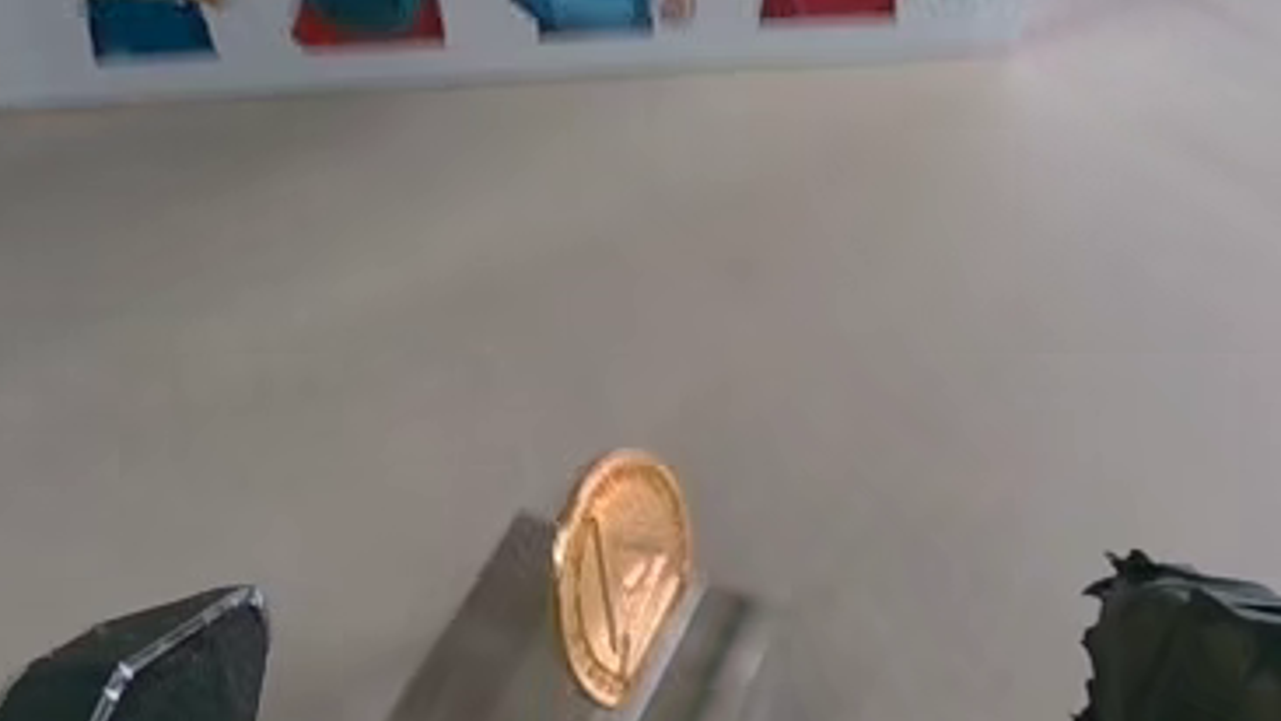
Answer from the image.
Based on the photo, the length of the gold coin at (624, 523) is estimated at 2.3 cm.
Measured from the camera, the gold coin at (624, 523) is 12.9 cm away.
